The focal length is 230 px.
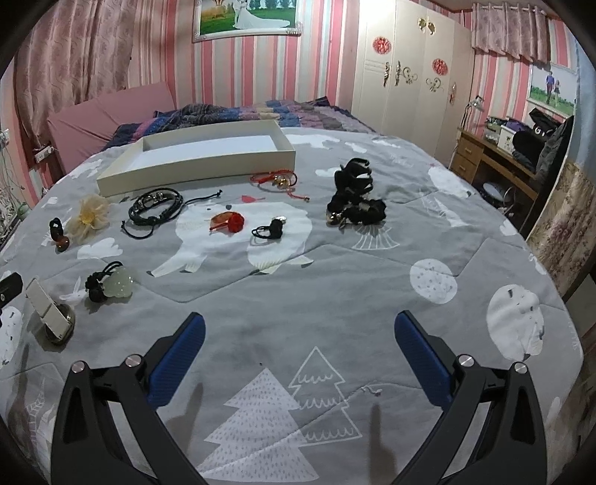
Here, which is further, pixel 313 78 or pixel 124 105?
pixel 313 78

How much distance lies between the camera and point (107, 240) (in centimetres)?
20.0

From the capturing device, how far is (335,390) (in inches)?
4.60

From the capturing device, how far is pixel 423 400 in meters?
0.107

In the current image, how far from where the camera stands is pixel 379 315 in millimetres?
161

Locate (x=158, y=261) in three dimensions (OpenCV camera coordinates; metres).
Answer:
(-0.131, 0.015, 0.186)

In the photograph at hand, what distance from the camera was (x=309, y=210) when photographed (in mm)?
259

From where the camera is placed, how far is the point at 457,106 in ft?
6.370

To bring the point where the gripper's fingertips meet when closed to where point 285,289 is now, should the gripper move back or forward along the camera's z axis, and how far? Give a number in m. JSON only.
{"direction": "forward", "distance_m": 0.047}

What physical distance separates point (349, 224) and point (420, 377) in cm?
18.7

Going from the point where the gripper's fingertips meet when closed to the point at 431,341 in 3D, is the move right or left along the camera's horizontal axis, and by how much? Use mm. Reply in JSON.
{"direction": "right", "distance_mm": 53}

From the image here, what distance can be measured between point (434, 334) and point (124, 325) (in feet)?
0.794

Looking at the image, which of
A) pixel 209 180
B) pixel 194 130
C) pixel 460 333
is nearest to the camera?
pixel 460 333

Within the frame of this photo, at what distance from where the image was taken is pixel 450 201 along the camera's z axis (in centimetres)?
31.7

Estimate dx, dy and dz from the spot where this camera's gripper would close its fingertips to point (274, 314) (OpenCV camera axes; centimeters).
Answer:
(-1.8, 1.3, 2.9)

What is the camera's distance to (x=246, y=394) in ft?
0.367

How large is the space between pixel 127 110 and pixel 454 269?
2.545 metres

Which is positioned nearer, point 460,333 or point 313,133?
point 460,333

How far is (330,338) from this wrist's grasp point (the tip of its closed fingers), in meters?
0.038

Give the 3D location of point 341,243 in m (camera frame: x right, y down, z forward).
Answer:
(0.042, -0.002, 0.221)

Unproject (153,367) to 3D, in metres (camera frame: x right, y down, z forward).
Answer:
(-0.051, 0.043, 0.061)

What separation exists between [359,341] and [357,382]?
0.031m

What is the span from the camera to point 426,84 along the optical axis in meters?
1.823

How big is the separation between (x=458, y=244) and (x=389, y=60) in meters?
2.542

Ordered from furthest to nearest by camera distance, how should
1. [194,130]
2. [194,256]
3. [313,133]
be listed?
[313,133] > [194,130] > [194,256]

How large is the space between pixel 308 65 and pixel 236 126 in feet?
8.602

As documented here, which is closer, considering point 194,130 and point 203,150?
point 203,150
